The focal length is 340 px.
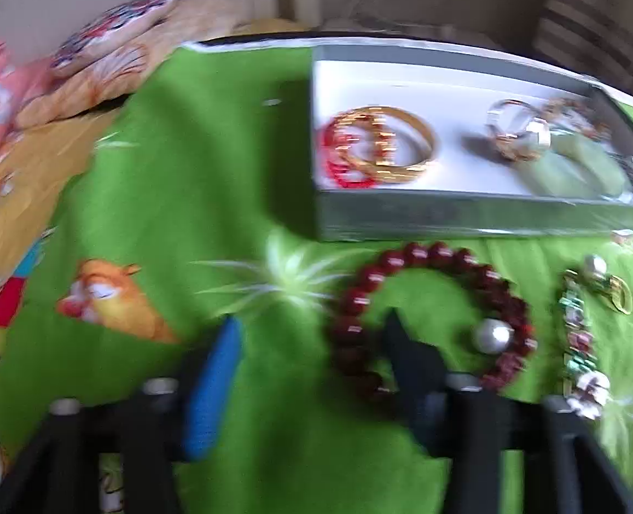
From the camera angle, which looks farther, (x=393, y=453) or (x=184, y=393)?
(x=393, y=453)

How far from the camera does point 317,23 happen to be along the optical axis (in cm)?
79.9

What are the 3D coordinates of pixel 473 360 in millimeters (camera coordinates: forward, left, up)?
(118, -61, -41)

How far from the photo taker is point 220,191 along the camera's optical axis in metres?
0.17

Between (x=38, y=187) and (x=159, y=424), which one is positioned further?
(x=38, y=187)

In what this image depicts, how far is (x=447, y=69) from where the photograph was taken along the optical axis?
23.3 centimetres

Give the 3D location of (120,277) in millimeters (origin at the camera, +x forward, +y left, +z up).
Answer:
(139, 92, -11)

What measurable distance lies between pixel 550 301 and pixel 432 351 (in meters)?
0.08

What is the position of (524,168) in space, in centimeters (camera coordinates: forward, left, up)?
(17.6, -12.9, 5.3)

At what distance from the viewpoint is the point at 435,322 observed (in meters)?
0.13

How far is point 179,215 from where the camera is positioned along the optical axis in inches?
6.45

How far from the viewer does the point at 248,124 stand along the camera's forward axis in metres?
0.21

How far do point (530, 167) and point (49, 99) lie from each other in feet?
3.06

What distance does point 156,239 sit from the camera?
0.509 ft

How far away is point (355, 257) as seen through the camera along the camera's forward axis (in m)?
0.15

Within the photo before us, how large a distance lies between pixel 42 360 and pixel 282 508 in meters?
0.12

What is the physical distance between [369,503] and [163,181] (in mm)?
189

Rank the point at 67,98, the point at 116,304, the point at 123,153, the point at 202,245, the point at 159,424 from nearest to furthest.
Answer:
the point at 159,424, the point at 116,304, the point at 202,245, the point at 123,153, the point at 67,98

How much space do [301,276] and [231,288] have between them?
3.0 cm

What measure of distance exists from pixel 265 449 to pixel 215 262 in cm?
8.3

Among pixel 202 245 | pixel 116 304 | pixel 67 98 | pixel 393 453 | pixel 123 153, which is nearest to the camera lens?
pixel 393 453

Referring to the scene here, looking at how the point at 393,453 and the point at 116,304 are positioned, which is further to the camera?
the point at 116,304

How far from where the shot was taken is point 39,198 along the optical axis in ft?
1.37
